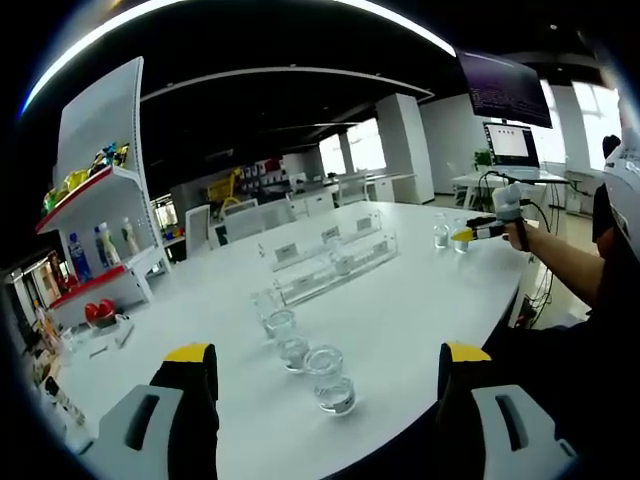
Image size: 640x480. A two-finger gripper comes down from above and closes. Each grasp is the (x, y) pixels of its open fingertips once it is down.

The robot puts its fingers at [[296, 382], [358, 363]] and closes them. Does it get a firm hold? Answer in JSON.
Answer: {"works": true}

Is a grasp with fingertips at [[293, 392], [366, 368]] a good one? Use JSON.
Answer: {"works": true}

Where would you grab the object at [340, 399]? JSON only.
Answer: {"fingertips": [[301, 387], [357, 369]]}

